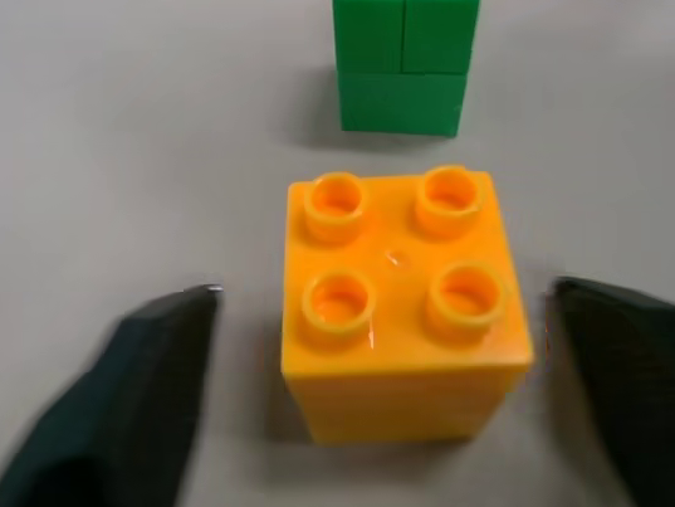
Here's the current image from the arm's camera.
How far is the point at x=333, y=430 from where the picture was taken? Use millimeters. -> Looks like 81 mm.
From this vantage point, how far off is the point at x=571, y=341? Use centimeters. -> The camera is 9.0 cm from the point at x=571, y=341.
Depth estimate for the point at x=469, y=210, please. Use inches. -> Somewhere near 3.0 in.
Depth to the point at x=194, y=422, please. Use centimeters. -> The depth is 7.9 cm.
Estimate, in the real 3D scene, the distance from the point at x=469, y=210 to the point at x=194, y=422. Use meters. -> Close to 0.055 m.
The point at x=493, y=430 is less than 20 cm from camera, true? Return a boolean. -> true
